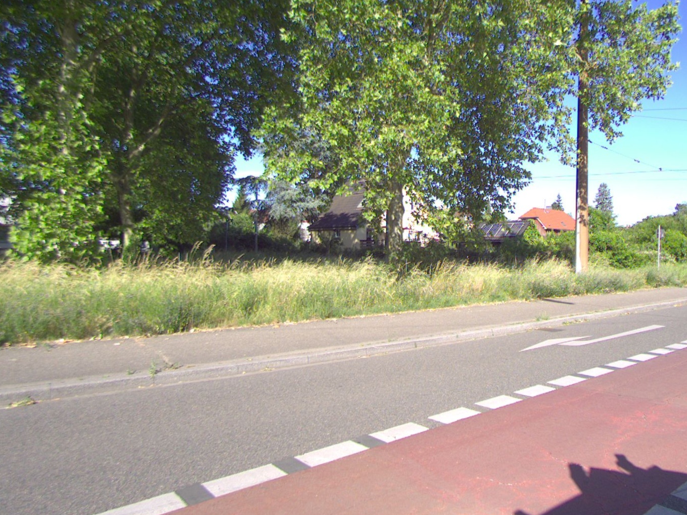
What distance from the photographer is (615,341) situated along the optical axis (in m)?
8.21

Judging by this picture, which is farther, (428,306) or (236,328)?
(428,306)

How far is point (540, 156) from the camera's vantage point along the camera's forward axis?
14.7 meters

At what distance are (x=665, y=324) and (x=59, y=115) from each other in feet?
47.6

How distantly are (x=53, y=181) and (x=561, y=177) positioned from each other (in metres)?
24.6

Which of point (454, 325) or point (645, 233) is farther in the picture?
point (645, 233)

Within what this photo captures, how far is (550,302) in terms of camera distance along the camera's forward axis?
42.8 ft

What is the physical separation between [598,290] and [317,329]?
11.6m

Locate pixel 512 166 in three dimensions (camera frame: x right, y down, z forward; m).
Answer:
(5.52, -2.88, 15.86)

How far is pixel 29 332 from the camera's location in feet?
25.2

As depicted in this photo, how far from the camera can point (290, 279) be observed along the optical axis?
35.0 ft

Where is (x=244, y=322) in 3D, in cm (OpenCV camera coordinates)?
(-174, 111, 922)

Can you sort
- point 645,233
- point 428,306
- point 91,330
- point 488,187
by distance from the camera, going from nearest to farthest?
point 91,330 < point 428,306 < point 488,187 < point 645,233

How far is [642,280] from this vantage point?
59.0 ft

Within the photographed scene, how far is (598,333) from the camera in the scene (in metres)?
9.16

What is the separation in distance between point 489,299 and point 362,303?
153 inches

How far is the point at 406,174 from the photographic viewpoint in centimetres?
1182

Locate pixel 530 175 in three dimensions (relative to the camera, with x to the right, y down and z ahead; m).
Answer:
(6.50, -2.75, 16.87)

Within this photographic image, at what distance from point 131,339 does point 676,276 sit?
20.6 m

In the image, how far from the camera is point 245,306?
9744 mm

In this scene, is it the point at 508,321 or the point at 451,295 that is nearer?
the point at 508,321

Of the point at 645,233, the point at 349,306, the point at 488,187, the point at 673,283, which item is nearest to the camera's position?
the point at 349,306

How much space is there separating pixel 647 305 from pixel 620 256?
1581 centimetres
